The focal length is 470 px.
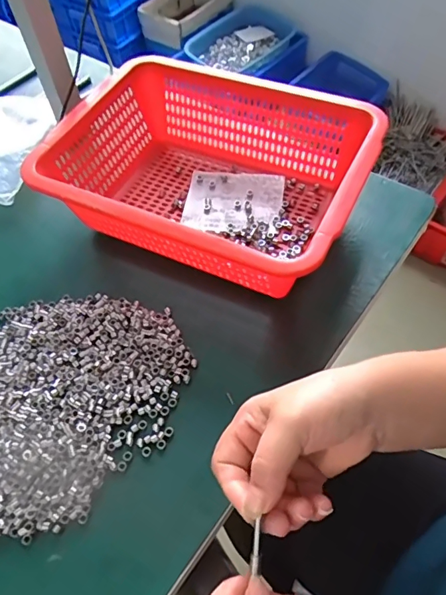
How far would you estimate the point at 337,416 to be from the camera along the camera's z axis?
11.27 inches

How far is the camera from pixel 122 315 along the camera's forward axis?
455mm

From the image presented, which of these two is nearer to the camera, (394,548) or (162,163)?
(394,548)

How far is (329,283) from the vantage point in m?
0.461

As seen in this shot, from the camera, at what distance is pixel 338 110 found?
477mm

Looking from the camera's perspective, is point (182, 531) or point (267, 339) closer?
point (182, 531)

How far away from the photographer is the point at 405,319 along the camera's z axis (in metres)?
1.369

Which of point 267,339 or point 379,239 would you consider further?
point 379,239

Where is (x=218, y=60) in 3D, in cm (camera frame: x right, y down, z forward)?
(-1.6, -86.8, 170.6)

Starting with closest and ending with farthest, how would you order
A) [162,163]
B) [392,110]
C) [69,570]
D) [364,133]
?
[69,570] < [364,133] < [162,163] < [392,110]

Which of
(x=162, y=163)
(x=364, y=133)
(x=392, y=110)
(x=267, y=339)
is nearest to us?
(x=267, y=339)

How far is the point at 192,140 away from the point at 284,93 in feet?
0.463

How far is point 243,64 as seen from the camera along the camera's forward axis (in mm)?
1690

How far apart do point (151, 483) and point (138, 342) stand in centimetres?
12.6

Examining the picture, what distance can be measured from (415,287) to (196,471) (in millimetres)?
1150

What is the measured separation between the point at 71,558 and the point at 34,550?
0.029m

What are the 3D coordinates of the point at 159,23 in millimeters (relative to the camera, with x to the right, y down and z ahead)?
(-230, -993, 1692)

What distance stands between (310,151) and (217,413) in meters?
0.307

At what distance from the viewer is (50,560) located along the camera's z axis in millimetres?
346

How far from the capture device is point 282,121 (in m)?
0.518

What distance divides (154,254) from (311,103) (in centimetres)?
22.7

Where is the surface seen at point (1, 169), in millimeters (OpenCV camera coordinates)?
(-268, -156, 565)

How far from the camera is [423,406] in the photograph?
0.317 metres
